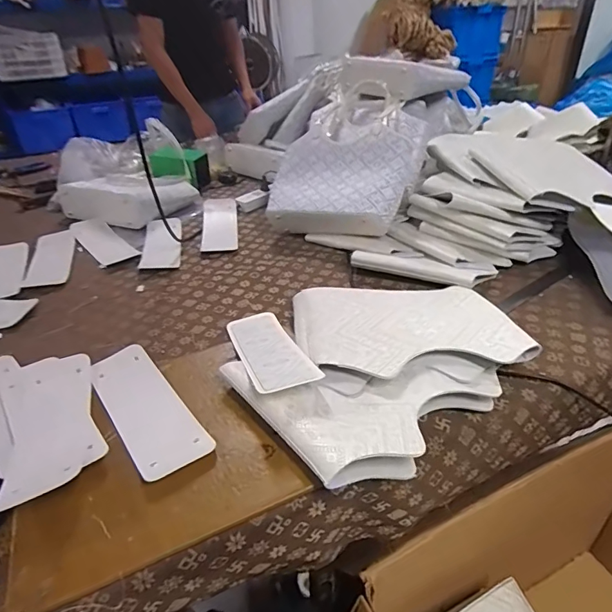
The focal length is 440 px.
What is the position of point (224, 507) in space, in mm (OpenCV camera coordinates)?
(-87, 215, 470)

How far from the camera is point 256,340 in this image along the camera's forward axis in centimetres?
69.2

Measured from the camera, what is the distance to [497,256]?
0.908 meters

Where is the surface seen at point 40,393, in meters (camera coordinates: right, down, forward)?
(-0.380, 0.125, 0.630)

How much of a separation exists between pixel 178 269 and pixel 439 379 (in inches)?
23.46

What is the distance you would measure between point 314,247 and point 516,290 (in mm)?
427

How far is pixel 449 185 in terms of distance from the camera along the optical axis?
3.273 feet

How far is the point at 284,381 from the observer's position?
1.775 ft

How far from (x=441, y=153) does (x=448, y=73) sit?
289mm

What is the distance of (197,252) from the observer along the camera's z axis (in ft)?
3.293

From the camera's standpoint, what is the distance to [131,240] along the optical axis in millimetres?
1054

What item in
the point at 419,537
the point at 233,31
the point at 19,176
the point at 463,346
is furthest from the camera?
the point at 233,31

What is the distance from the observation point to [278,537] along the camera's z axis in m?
0.483

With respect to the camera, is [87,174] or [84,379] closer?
[84,379]

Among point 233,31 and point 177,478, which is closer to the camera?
point 177,478

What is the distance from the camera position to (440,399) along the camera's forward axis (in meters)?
0.573

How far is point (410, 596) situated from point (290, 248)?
0.708 meters

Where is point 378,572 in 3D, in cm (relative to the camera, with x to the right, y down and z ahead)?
(10.7, 39.2, 64.7)

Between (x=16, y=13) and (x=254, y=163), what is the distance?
5.656ft

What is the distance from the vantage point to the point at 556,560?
3.400ft

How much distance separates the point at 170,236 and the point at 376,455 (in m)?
0.792

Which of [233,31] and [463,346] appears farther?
[233,31]

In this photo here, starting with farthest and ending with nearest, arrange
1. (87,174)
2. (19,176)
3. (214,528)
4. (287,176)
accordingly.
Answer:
(19,176)
(87,174)
(287,176)
(214,528)
